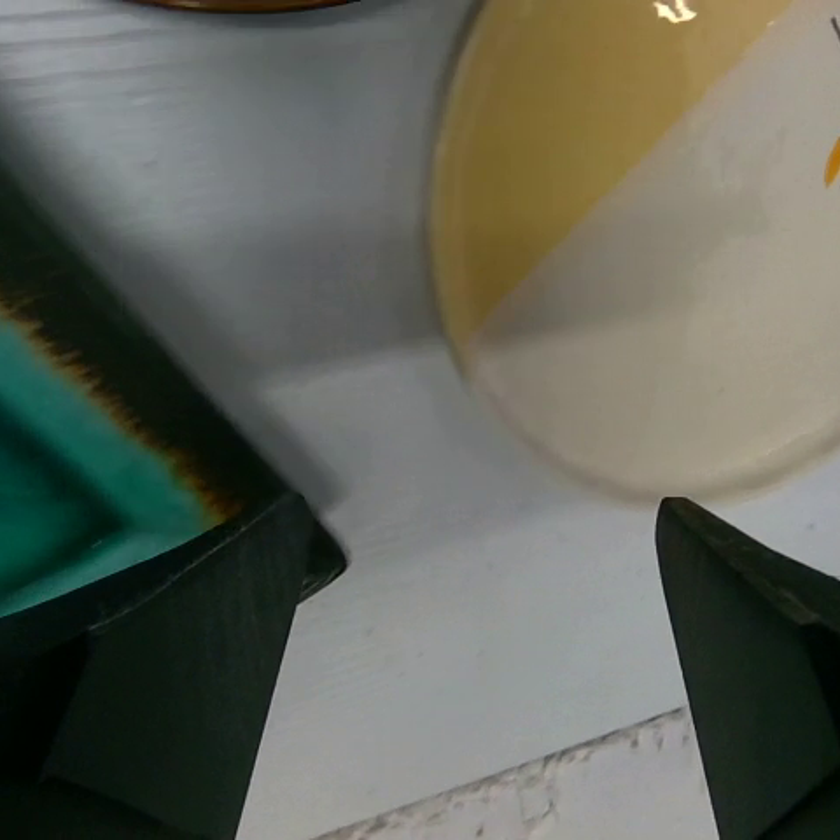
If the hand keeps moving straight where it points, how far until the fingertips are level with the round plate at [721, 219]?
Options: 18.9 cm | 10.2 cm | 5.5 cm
10.2 cm
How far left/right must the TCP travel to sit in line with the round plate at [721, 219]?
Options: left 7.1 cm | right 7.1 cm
right 7.1 cm
